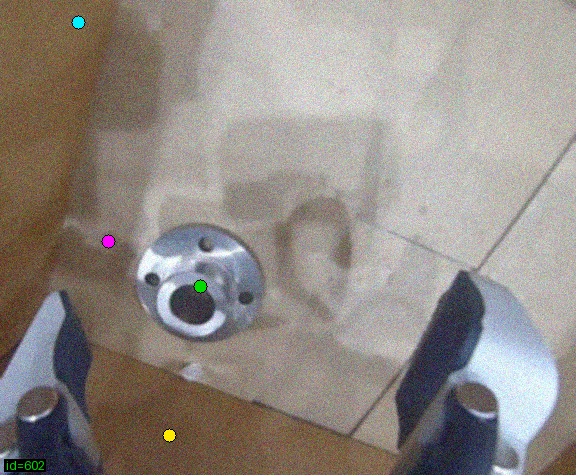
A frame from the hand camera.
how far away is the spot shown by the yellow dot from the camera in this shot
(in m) 0.151 m
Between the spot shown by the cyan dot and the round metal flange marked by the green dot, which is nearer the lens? The spot shown by the cyan dot
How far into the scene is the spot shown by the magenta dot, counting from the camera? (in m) 0.166 m
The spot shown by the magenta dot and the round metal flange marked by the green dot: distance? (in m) 0.048 m
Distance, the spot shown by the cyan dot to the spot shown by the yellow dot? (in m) 0.155 m
